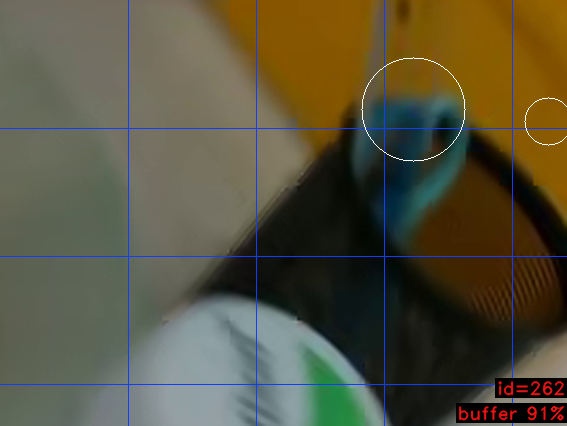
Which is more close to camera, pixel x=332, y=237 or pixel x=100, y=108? Pixel x=332, y=237
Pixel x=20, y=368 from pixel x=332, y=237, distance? 8.0 cm
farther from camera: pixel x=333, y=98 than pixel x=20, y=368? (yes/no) Yes
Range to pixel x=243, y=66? 51.9 cm
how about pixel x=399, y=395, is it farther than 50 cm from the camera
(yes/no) No
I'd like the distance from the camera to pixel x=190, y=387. 12.1 cm
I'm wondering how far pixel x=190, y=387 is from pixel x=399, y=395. 21.0 cm
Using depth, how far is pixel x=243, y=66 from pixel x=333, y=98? 4.6 cm
